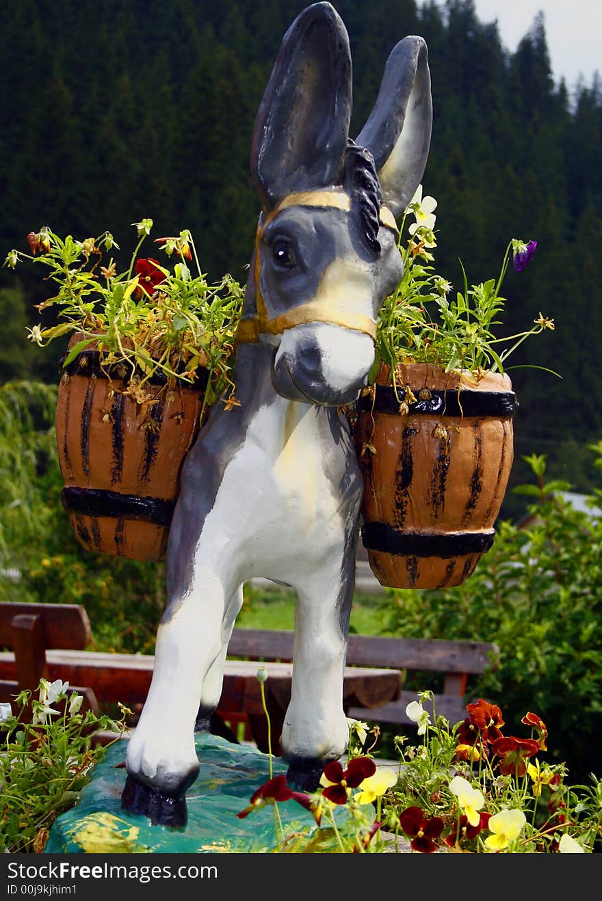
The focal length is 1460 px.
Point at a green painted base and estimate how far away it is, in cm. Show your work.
Location: (202, 807)
Edges: (53, 825), (294, 801)
Size in pixels = sqrt((294 - 53)^2 + (825 - 801)^2) = 242 px
True size ≈ 21.9 cm
Distance = focal length * true size / size in pixels = 1460 * 21.9 / 242 = 132.1 cm
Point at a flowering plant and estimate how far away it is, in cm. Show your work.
Location: (442, 314)
Edges: (403, 214), (483, 372)
Size in pixels = sqrt((483 - 403)^2 + (372 - 214)^2) = 177 px
True size ≈ 17.1 cm
Distance = focal length * true size / size in pixels = 1460 * 17.1 / 177 = 141.1 cm
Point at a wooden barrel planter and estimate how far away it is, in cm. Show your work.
Location: (432, 473)
Edges: (416, 586), (447, 374)
Size in pixels = sqrt((447 - 416)^2 + (586 - 374)^2) = 214 px
True size ≈ 20.0 cm
Distance = focal length * true size / size in pixels = 1460 * 20.0 / 214 = 136.4 cm
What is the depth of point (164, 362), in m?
1.354
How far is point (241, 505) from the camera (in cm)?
132.2
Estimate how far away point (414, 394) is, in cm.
134.7
